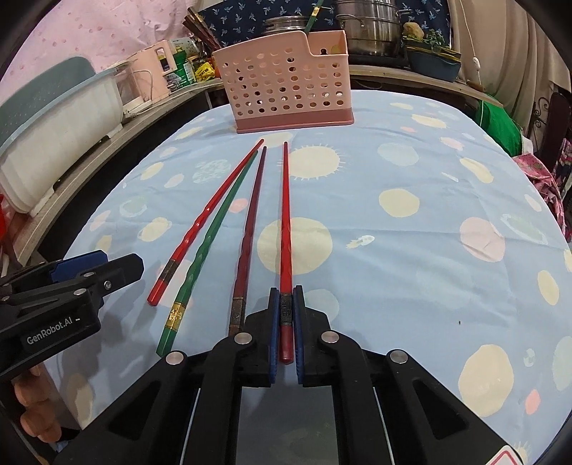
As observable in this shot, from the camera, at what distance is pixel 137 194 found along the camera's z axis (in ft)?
0.85

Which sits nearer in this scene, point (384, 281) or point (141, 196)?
point (384, 281)

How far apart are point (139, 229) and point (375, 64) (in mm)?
950

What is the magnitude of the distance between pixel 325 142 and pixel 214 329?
229mm

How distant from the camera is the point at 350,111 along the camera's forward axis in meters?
0.27

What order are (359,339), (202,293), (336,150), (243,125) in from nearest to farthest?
(359,339)
(202,293)
(336,150)
(243,125)

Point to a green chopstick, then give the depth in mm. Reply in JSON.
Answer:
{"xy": [205, 243], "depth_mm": 166}

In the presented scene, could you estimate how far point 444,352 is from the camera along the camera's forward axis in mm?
87

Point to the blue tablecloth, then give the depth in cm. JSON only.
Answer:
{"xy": [410, 171], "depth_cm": 18.5}

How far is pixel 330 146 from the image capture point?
23.6cm

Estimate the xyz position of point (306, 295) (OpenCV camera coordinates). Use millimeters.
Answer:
(11, 33, 128)

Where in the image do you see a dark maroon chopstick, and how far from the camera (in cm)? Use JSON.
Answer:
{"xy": [250, 222], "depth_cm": 17.5}

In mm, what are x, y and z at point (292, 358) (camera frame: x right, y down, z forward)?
(2, 60, 102)

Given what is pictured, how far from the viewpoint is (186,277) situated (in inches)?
5.82

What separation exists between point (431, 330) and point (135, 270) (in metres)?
0.19

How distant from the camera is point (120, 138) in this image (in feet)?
1.06

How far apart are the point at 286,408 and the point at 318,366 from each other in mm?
47

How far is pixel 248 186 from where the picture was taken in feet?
0.69

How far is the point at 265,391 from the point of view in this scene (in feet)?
0.31

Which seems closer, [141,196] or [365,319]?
[365,319]

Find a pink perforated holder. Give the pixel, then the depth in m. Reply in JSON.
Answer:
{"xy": [286, 82], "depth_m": 0.242}
